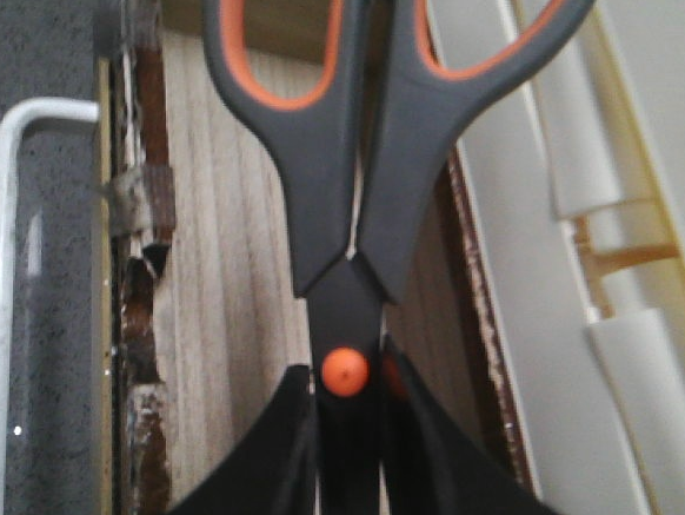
Prompt: i need the depth for point (230, 348)
(in millimetres) Return JSON.
Response: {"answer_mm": 231}

Prompt: Tell me the distance from the viewpoint to point (441, 441). (in millimetres) Return JSON.
Response: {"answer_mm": 83}

Prompt: Which is nearest the camera out of point (396, 352) and point (672, 500)? Return JSON.
Response: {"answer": "point (396, 352)"}

Prompt: I'm trying to figure out if point (656, 27) or point (526, 212) is closer to the camera. Which? Return JSON.
Response: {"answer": "point (656, 27)"}

Prompt: How far off is point (582, 471) from whoever took this picture in millimetres? Return JSON.
Response: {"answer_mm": 166}

Prompt: Work out how far point (441, 441) is from point (396, 352). (in millimetres) Return JSON.
Response: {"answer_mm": 32}

